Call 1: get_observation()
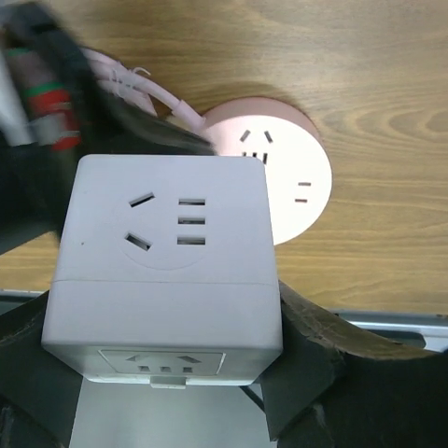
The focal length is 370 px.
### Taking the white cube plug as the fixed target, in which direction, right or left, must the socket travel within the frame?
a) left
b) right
a)

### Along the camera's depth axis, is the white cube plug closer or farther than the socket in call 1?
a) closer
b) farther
a)

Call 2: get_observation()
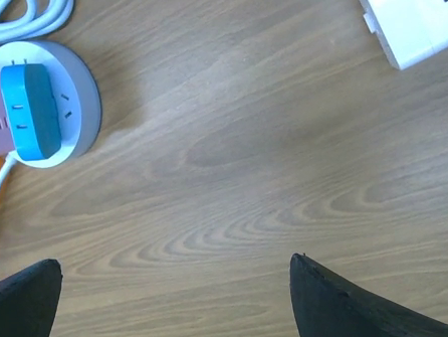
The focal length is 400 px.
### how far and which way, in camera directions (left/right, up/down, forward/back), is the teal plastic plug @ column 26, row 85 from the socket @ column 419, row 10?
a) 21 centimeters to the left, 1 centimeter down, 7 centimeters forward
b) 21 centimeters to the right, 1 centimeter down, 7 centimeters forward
a)

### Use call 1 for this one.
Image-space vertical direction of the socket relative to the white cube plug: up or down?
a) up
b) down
a)

